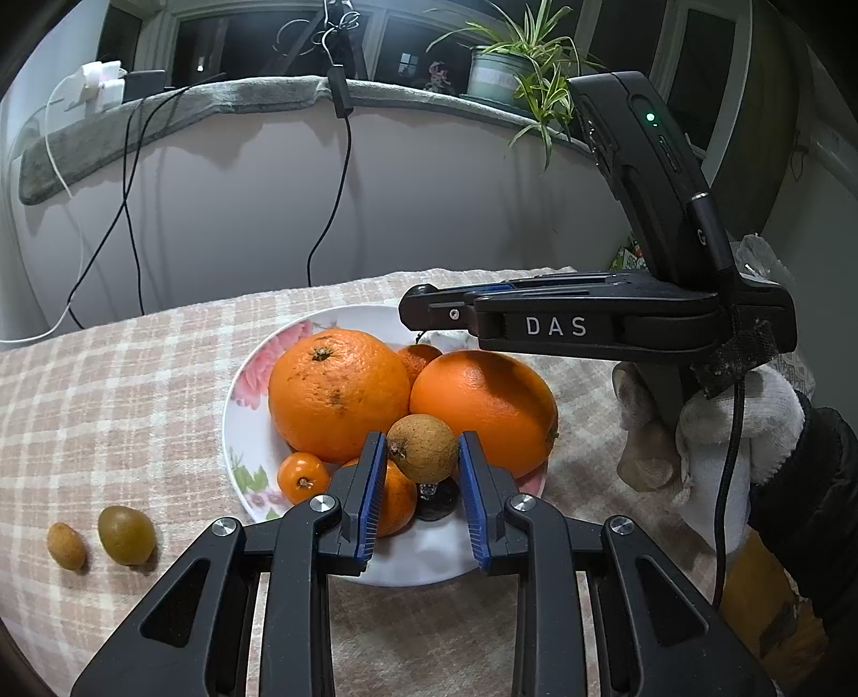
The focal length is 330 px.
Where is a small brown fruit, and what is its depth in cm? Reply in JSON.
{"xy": [421, 444], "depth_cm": 11.3}
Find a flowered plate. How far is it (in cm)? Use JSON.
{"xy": [430, 553], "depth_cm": 12.8}
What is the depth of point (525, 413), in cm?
13.5
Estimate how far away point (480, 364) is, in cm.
15.1
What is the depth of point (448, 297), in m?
0.156
